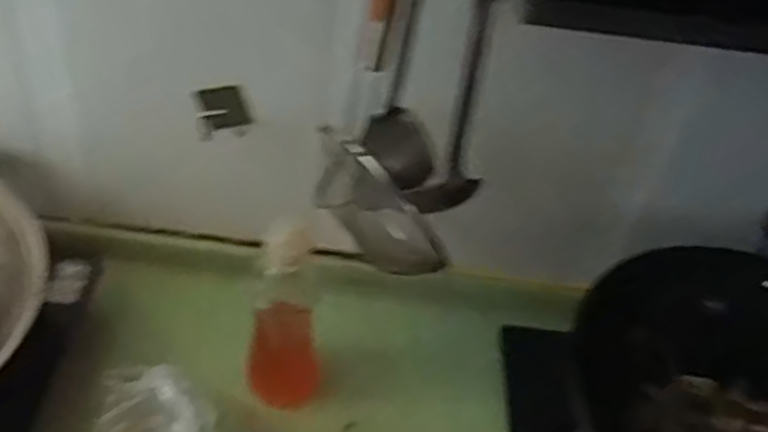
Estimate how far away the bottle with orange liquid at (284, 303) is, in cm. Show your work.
Edge pixels: (284, 220), (283, 409)
Physical size: about 18.1 cm
Apparent size = sqrt((284 - 283)^2 + (409 - 220)^2) = 189 px
Focal length: about 760 px
Depth = focal length * physical size / apparent size = 760 * 18.1 / 189 = 72.8 cm
